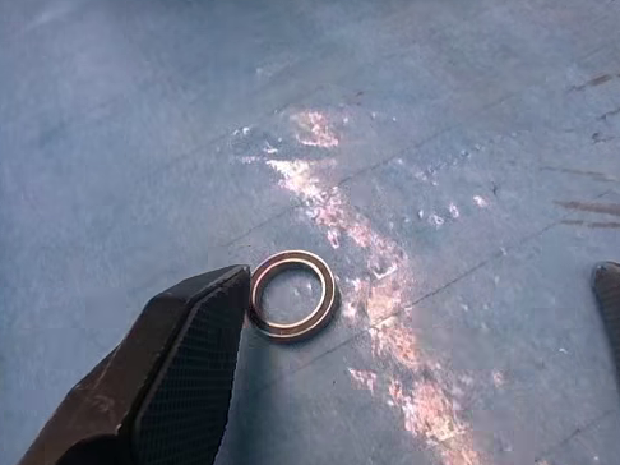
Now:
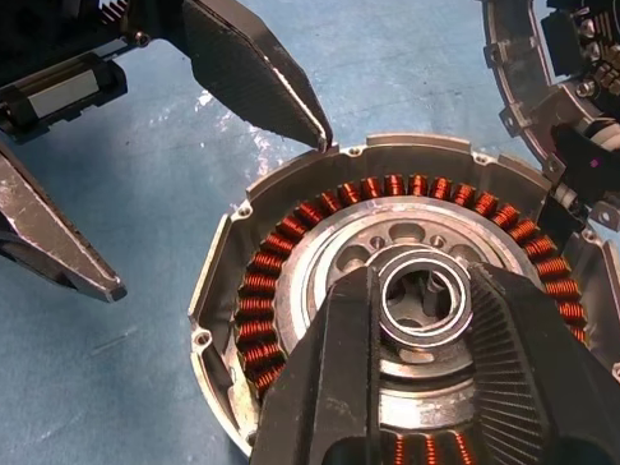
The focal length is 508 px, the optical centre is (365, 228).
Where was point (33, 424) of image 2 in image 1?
[119, 0]
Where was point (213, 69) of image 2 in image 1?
moved
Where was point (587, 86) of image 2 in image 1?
out of view
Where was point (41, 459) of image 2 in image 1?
[131, 9]
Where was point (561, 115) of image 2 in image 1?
out of view
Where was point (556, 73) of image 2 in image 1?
out of view
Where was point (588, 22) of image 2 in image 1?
out of view
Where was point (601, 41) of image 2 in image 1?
out of view
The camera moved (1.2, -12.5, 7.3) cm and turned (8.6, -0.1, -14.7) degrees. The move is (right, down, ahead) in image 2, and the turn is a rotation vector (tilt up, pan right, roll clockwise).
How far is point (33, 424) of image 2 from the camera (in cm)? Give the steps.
Same point in image 1: (119, 0)
Lens distortion: small
Without the rotation = (119, 0) rotated by (-8.6, 0.1, 14.7) degrees = (187, 36)
Parallax in y = 36 − 424 = -388 px
Pixels from centre = 36 − 228 = -192 px
Depth = (focal length × move down − pixels from centre × move ahead) ÷ parallax = (508 × (-12.5) − (-192) × 7.3) ÷ (-388) = (-6350 − (-1401.6)) ÷ (-388) = -4948.4 ÷ (-388) = 12.8 cm
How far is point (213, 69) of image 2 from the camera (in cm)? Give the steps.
Same point in image 1: it moved, so can't triangulate
Depth ≈ 13.3 cm
